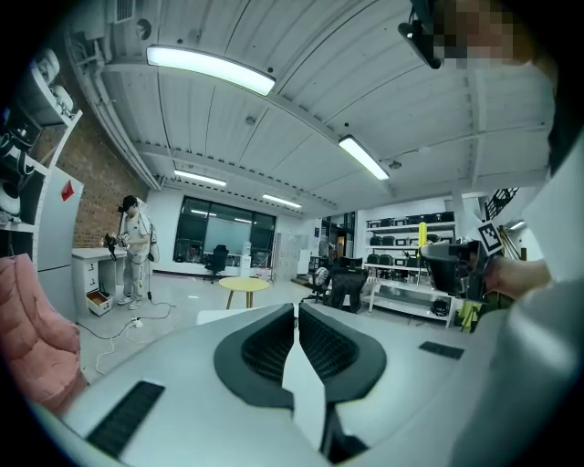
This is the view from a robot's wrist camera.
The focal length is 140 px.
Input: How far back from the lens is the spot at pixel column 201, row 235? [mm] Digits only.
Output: 4283
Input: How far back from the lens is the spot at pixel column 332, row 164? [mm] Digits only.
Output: 2554
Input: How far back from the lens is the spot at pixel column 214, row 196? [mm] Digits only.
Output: 4512
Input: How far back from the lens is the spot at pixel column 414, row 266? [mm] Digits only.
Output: 2263
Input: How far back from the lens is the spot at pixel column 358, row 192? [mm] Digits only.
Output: 3557
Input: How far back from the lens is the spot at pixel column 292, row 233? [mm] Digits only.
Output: 5848
